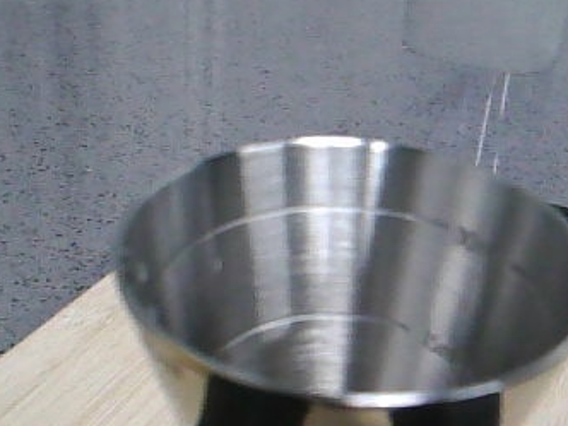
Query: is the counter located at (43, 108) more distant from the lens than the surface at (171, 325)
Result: yes
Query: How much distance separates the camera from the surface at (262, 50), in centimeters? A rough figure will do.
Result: The surface at (262, 50) sits about 54 cm away.
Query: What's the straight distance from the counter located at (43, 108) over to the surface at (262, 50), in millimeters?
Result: Close to 157 mm.
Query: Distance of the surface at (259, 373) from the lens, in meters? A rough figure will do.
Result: Looks like 0.11 m.
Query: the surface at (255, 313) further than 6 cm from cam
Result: yes
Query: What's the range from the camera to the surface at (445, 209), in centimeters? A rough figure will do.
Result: Roughly 10 cm from the viewpoint.
